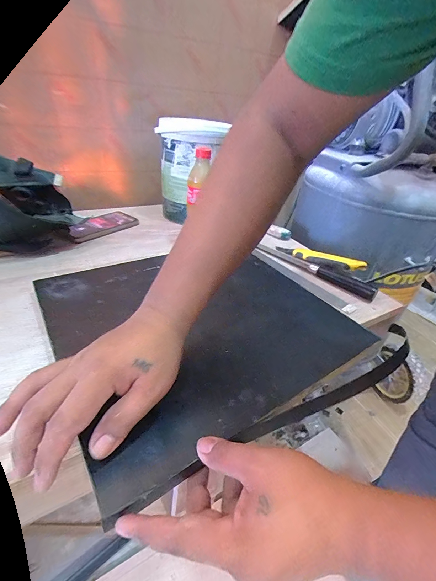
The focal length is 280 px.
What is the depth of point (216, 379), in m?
0.390
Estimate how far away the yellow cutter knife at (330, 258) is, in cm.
59.8
